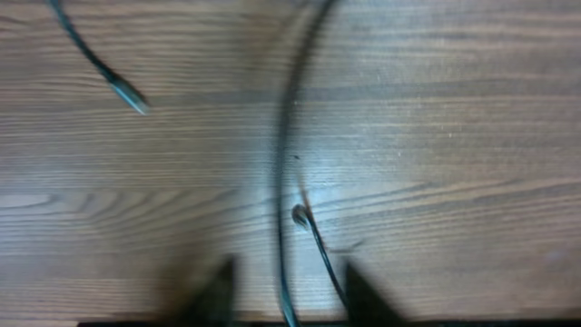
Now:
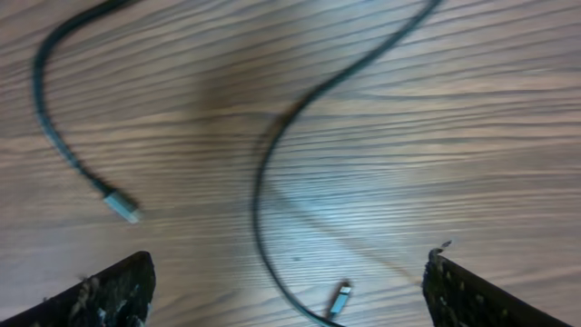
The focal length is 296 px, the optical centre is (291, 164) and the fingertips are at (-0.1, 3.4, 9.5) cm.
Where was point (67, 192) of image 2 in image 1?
[73, 70]
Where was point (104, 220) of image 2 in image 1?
[111, 105]
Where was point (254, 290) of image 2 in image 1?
[253, 188]
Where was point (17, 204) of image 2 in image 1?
[23, 81]
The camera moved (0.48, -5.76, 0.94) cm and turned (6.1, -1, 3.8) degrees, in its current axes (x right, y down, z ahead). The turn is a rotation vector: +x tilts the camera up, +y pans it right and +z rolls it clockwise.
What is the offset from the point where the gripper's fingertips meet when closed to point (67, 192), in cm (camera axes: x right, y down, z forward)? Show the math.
In image 1: (73, 70)
Lens distortion: small
Corrected for the turn = (73, 70) rotated by (-6.1, 1, -3.8) degrees = (82, 118)
Parallax in y = 118 − 192 = -74 px
Pixels from centre = 118 − 164 = -46 px
Depth = (focal length × move down − pixels from centre × move ahead) ÷ parallax = (296 × (-5.76) − (-46) × 0.94) ÷ (-74) = (-1704.96 − (-43.24)) ÷ (-74) = -1661.72 ÷ (-74) = 22.5 cm
Right of the camera ≈ -17.3 cm
Down from the camera ≈ 2.1 cm
From the fingertips = (right, down, depth) − fingertips = (-17.3, 2.1, 22.5) − (-0.1, 3.4, 9.5) = (-17.2, -1.3, 13.0) cm
Between the fingers? no
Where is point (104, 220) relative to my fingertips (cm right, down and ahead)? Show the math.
In image 1: (111, 105)
Lens distortion: small
Corrected for the turn = (111, 105) rotated by (-6.1, 1, -3.8) degrees = (118, 149)
Parallax in y = 149 − 220 = -71 px
Pixels from centre = 149 − 164 = -15 px
Depth = (focal length × move down − pixels from centre × move ahead) ÷ parallax = (296 × (-5.76) − (-15) × 0.94) ÷ (-71) = (-1704.96 − (-14.1)) ÷ (-71) = -1690.86 ÷ (-71) = 23.8 cm
Right of the camera ≈ -15.2 cm
Down from the camera ≈ 4.5 cm
From the fingertips = (right, down, depth) − fingertips = (-15.2, 4.5, 23.8) − (-0.1, 3.4, 9.5) = (-15.1, 1.1, 14.3) cm
Between the fingers? no
